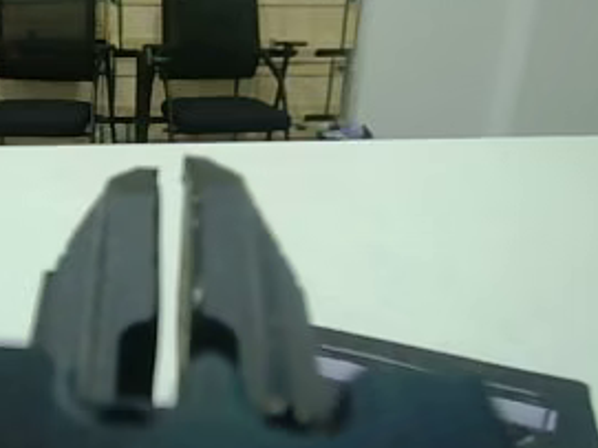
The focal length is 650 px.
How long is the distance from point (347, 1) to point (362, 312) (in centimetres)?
249.1

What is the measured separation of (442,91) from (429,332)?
239.3 cm

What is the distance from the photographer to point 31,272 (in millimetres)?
344

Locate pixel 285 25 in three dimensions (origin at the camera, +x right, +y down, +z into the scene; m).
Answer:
(-0.056, -0.789, 2.643)

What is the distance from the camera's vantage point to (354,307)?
1.130 feet

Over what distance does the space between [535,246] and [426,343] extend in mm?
166

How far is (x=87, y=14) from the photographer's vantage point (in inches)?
92.52

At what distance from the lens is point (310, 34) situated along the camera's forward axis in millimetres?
2671

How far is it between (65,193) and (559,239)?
343 mm

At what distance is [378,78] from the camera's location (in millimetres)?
2578

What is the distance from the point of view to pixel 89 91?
8.157 feet

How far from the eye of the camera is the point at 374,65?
2.563m

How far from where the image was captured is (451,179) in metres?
0.574

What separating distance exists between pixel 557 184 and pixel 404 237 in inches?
7.65

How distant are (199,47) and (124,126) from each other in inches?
18.22

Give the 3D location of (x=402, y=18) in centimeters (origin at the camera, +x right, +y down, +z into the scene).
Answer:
(36.7, -74.8, 251.5)

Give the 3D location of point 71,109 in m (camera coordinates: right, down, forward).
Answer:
(-0.823, -0.425, 2.287)

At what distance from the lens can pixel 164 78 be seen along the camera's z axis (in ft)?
8.027
